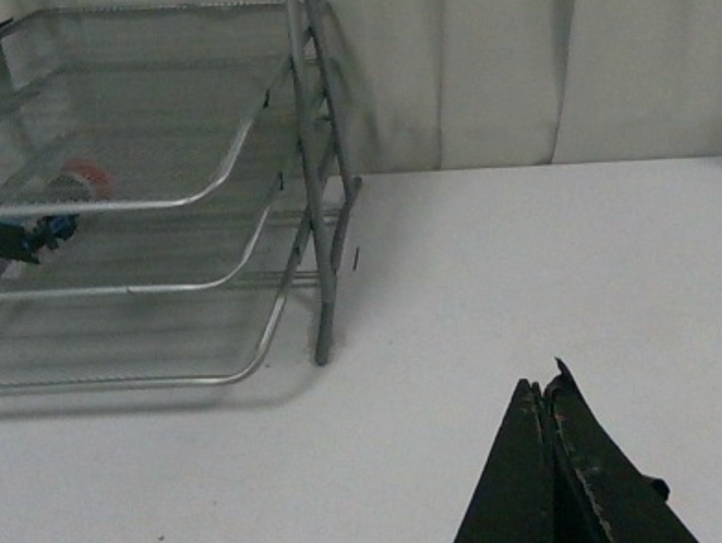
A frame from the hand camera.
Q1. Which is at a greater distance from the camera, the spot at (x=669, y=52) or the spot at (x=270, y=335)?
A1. The spot at (x=669, y=52).

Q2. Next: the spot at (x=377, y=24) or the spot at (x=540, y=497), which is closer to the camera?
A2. The spot at (x=540, y=497).

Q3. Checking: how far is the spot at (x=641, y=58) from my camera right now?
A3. 66.4 cm.

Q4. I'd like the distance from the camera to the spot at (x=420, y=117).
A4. 71.8 cm.

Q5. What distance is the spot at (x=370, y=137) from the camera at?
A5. 73.5 cm.

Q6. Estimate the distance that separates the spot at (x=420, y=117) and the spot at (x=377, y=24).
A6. 10.0 cm.

